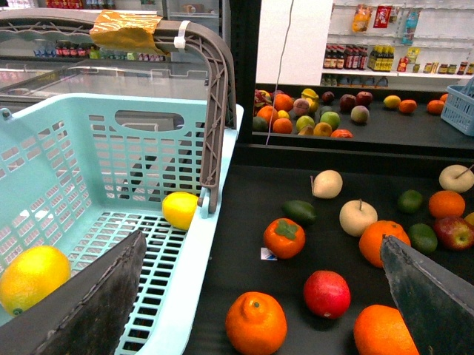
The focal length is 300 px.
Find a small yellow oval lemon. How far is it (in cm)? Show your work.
Position in the image: (179, 211)
Edge pixels: (172, 226), (183, 191)
Apparent size = sqrt((183 - 172)**2 + (226 - 191)**2) = 37 px
Real size ~ 5.5 cm
Depth = focal length * real size / apparent size = 300 * 5.5 / 37 = 44.6 cm
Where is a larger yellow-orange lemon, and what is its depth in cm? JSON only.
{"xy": [32, 277], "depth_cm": 30.7}
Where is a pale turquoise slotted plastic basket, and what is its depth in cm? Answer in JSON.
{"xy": [89, 163], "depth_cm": 47.3}
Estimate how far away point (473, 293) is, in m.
0.072
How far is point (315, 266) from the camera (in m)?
0.615
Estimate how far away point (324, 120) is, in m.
1.258
